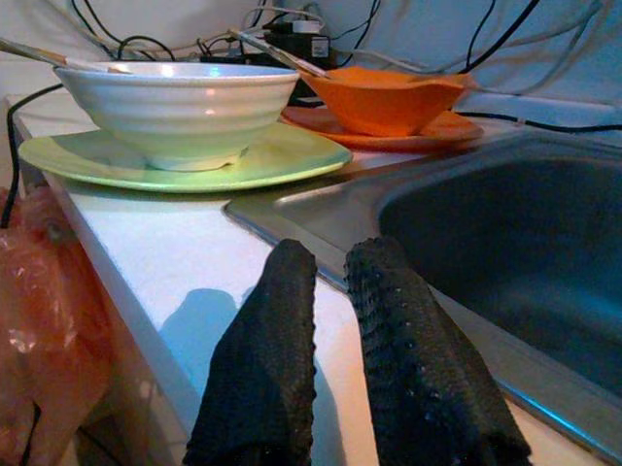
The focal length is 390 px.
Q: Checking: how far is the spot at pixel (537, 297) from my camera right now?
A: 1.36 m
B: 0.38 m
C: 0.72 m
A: B
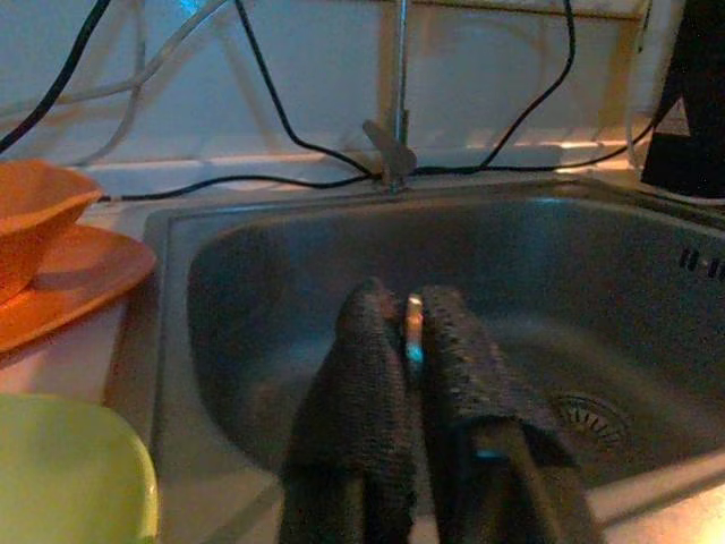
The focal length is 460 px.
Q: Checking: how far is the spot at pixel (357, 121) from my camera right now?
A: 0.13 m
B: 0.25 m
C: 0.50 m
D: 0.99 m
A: C
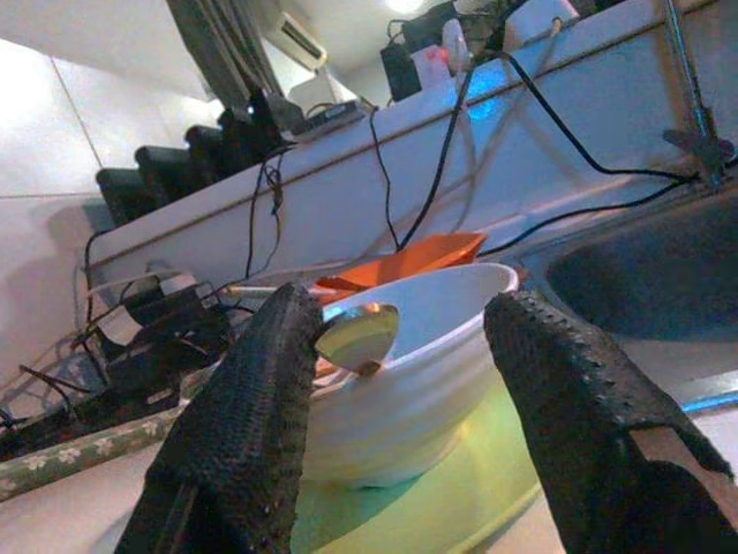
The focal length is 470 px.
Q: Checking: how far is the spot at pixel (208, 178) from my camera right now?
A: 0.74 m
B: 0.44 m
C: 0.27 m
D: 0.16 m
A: A
